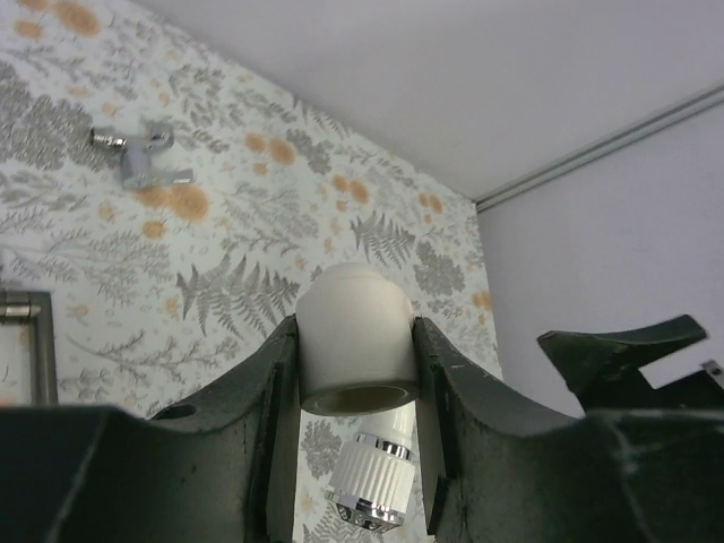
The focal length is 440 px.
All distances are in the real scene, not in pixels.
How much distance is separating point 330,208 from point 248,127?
0.157 m

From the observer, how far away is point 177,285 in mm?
451

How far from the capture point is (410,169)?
83.6 cm

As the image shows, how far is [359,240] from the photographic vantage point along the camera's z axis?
26.43 inches

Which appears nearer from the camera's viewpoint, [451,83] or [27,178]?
[27,178]

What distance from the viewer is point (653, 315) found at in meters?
0.741

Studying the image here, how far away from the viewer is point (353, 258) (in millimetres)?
650

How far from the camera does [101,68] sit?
463 millimetres

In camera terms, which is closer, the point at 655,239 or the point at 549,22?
the point at 549,22

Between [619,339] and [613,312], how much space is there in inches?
21.39

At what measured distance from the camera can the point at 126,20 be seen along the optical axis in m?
0.501

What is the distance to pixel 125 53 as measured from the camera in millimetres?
487

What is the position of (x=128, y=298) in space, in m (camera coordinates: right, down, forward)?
(-0.225, 0.024, 0.413)

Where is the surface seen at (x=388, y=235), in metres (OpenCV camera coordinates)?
(0.032, -0.060, 0.726)

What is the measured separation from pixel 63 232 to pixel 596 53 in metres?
0.723

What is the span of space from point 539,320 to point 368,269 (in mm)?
811

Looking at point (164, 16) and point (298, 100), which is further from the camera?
point (298, 100)

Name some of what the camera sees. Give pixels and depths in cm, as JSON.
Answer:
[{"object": "knob", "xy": [373, 481], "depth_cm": 19.4}, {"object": "white elbow", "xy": [351, 300], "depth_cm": 13.0}]
